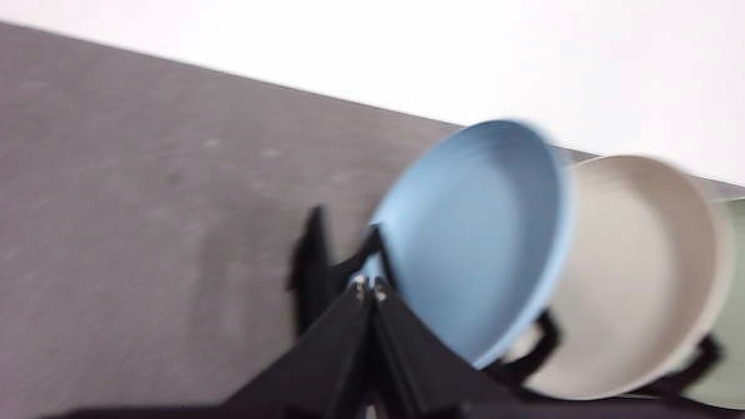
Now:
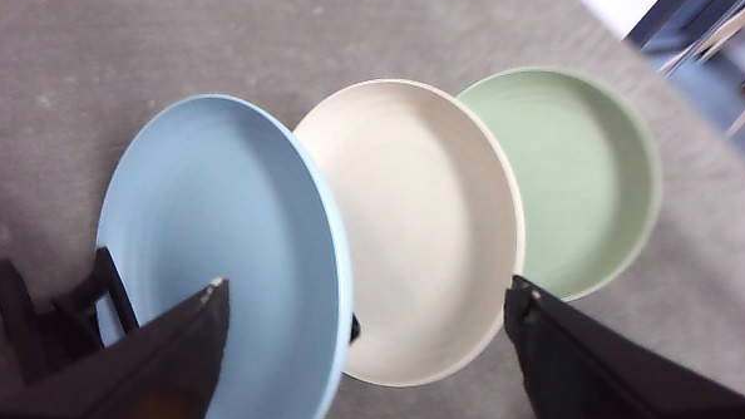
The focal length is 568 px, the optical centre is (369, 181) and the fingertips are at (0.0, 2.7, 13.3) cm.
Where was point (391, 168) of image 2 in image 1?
[613, 231]
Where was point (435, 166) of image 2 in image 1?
[650, 233]
